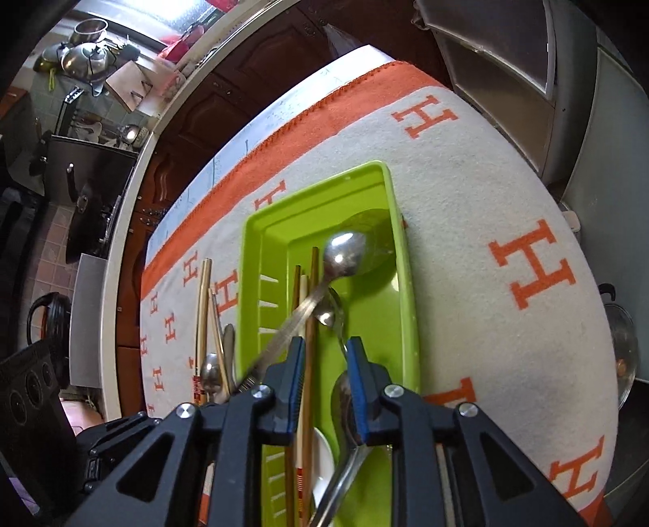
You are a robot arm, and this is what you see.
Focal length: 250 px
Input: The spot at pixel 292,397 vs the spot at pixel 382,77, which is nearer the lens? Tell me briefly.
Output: Looks like the spot at pixel 292,397.
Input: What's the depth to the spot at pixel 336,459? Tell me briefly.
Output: Roughly 14.4 cm from the viewpoint.
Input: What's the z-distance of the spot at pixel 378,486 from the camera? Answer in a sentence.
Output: It's 12.6 cm away.
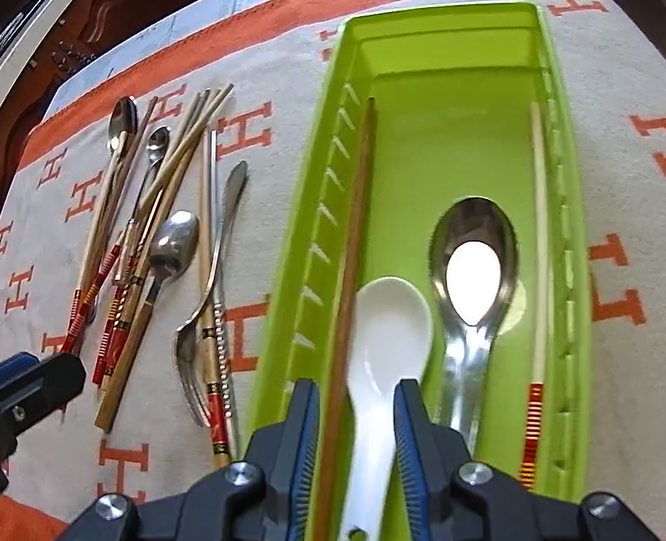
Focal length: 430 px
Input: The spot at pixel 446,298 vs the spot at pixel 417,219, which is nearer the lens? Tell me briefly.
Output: Looks like the spot at pixel 446,298.
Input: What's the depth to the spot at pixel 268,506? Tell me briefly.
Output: Roughly 7.6 cm from the viewpoint.
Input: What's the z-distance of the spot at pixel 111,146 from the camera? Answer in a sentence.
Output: It's 33.5 cm away.
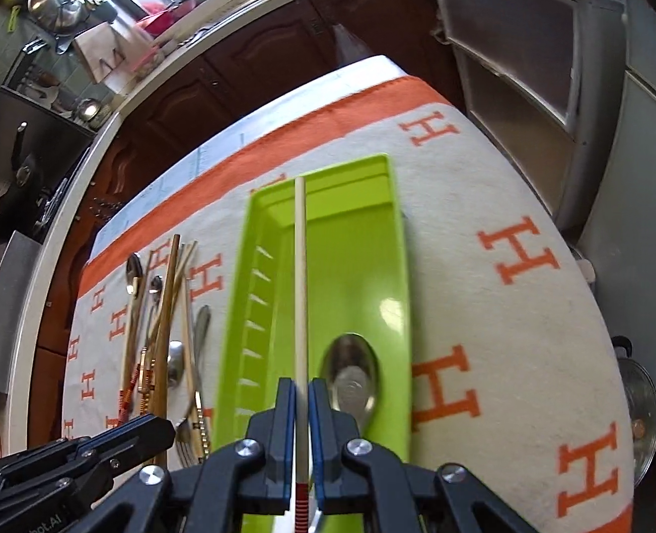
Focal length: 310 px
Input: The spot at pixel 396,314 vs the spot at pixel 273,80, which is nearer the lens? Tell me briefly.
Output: Looks like the spot at pixel 396,314.
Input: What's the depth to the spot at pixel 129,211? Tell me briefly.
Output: Roughly 50.0 cm from the viewpoint.
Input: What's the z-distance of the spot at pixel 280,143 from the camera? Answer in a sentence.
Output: It's 35.1 cm away.
